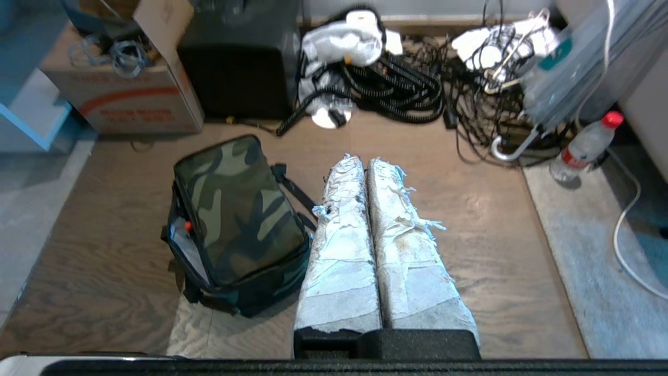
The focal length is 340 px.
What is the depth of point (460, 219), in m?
0.814
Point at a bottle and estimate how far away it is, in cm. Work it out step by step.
Pixel: (592, 140)
Endpoints: (554, 179), (620, 113)
Apparent size = sqrt((620 - 554)^2 + (179 - 113)^2) = 93 px
Actual size ≈ 20.6 cm
Distance from the camera = focal length * actual size / apparent size = 340 * 20.6 / 93 = 75.3 cm
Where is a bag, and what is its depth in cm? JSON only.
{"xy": [237, 239], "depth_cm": 62.1}
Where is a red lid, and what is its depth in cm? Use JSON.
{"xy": [613, 119], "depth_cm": 69.6}
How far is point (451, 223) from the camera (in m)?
0.810
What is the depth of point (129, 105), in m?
0.862
